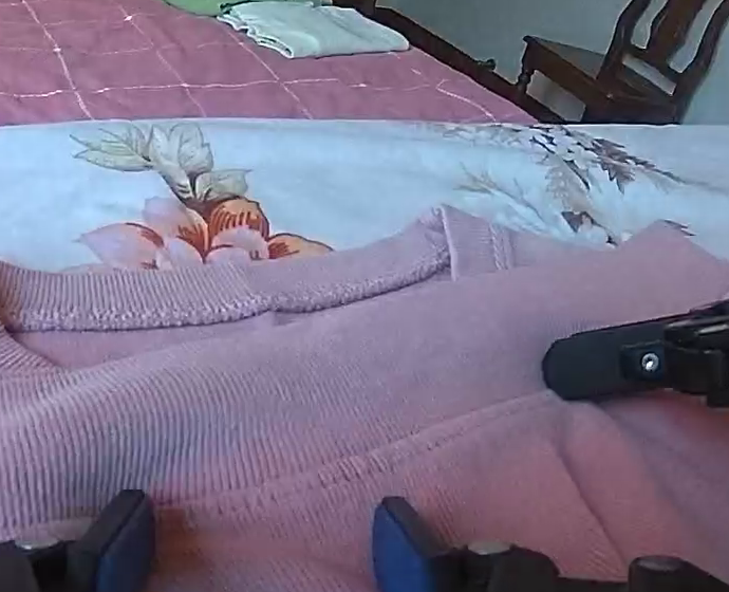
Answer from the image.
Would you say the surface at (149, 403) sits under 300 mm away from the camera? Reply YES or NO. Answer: YES
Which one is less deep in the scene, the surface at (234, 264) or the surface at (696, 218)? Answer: the surface at (234, 264)
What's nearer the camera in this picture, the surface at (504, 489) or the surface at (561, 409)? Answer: the surface at (504, 489)
